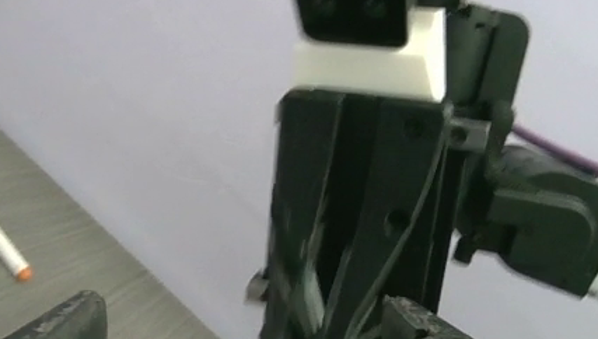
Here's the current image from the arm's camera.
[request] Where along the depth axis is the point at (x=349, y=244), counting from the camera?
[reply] 21.0 cm.
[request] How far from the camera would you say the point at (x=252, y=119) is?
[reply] 71.5 cm.
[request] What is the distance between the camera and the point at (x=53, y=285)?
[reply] 55.2 cm.
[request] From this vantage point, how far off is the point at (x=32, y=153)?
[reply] 73.9 cm.
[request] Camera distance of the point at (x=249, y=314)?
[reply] 72.0 cm.
